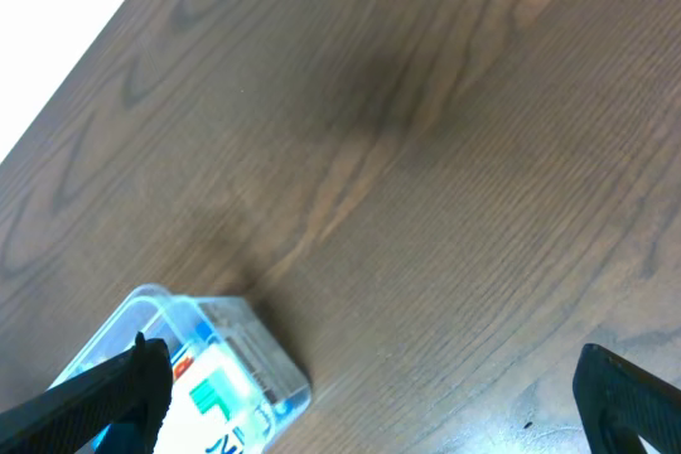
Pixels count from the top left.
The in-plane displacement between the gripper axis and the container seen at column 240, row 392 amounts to 89 mm left and 144 mm down.
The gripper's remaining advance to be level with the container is 129 mm.
